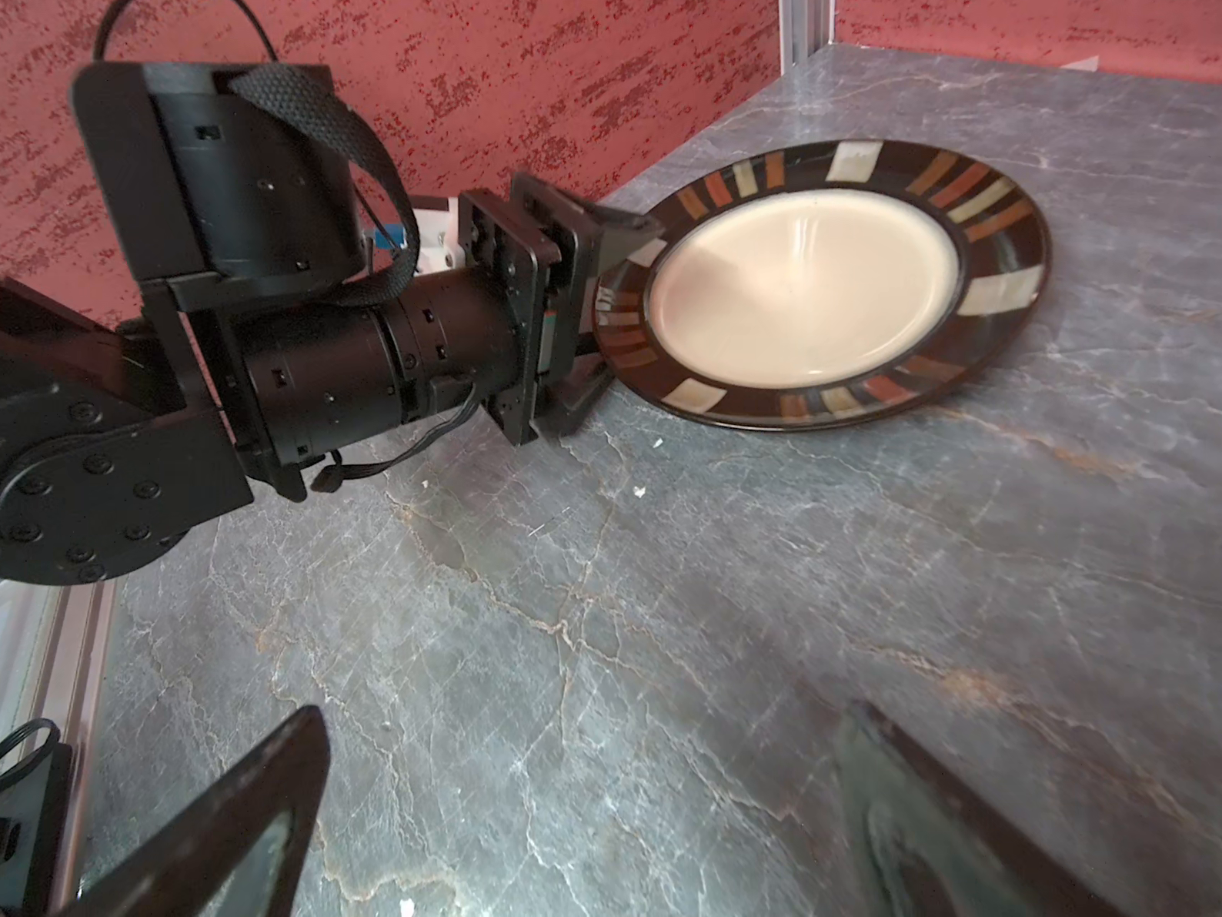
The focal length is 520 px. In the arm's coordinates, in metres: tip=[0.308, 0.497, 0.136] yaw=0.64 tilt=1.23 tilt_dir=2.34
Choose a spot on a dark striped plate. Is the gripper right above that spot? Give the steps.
Dark striped plate: pixel (985, 212)
Going straight down, the gripper lands at: (686, 836)
Gap right in the picture ~ 0.195 m
Gap up in the picture ~ 0.229 m
Picture right, in the arm's axes = (cos(yaw), sin(yaw)) = (cos(0.64), sin(0.64)) = (0.802, 0.597)
Picture up, in the arm's axes = (-sin(yaw), cos(yaw)) = (-0.597, 0.802)
Move = gap right * picture right + gap up * picture up = 0.195 * (0.802, 0.597) + 0.229 * (-0.597, 0.802) = (0.020, 0.300) m
Target = tip + move = (0.308, 0.497) + (0.020, 0.300) = (0.328, 0.797) m
Length of the move = sqrt(0.020**2 + 0.300**2) = 0.301 m
Lined up (within 0.02 m)? 0.301 >= 0.02, so no
